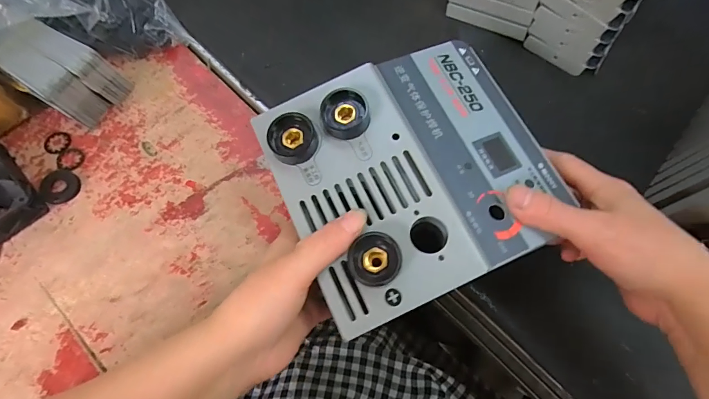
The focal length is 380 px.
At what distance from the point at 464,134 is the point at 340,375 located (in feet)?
0.968

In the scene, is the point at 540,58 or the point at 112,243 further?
the point at 540,58

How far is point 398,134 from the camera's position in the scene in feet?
0.789

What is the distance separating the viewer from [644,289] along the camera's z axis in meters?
0.203

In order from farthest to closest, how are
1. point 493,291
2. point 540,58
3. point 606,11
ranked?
point 540,58, point 606,11, point 493,291

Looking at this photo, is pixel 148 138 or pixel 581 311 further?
pixel 148 138

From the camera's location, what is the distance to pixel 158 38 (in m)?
0.387

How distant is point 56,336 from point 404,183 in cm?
29.3

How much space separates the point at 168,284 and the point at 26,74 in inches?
8.00

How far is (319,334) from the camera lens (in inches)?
17.76

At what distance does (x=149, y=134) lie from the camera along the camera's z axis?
1.194 ft

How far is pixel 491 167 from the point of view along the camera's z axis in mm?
242

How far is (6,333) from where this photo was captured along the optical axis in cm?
29.2

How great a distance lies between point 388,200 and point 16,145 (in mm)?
360

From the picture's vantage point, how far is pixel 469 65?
269 mm

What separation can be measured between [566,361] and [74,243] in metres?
0.407

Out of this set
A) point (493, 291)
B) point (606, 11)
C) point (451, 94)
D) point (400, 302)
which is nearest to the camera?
point (400, 302)

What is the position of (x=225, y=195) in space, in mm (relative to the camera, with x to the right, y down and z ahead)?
(-118, -3, 347)

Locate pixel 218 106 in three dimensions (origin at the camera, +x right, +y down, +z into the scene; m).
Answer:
(-0.136, -0.093, 0.380)

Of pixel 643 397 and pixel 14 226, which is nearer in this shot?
pixel 643 397

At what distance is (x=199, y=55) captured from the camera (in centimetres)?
39.5

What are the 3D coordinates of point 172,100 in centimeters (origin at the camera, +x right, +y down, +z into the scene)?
(-18.2, -9.9, 38.1)

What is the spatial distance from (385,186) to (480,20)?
0.914 ft
